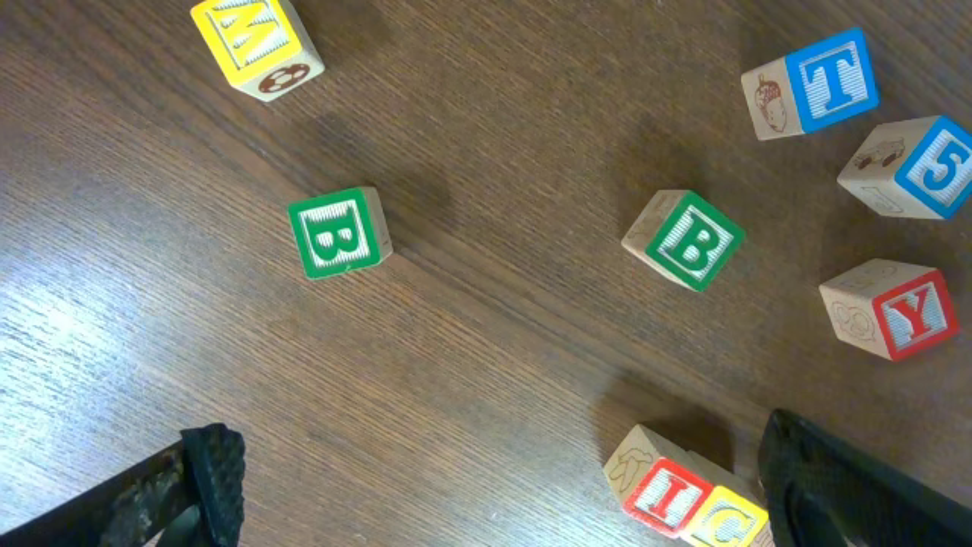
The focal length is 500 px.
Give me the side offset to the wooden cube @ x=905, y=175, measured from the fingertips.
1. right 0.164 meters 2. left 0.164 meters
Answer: 1
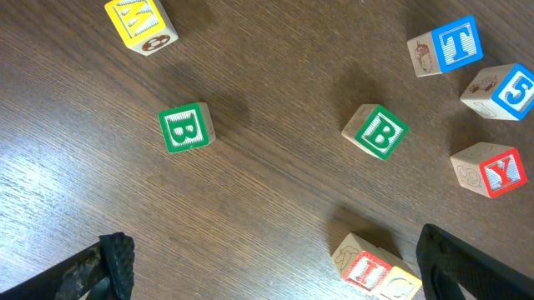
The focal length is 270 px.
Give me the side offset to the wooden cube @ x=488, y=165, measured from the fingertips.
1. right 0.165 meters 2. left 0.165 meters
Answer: 1
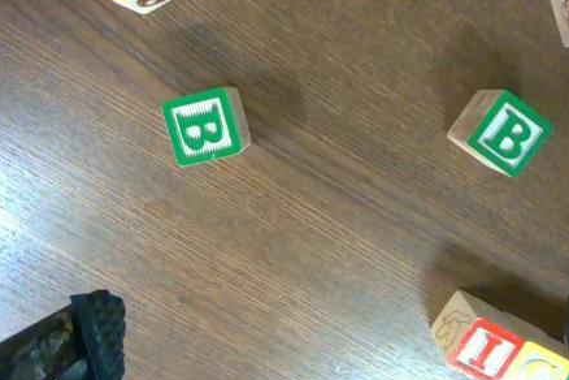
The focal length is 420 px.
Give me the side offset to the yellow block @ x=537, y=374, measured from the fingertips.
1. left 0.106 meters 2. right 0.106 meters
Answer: 2
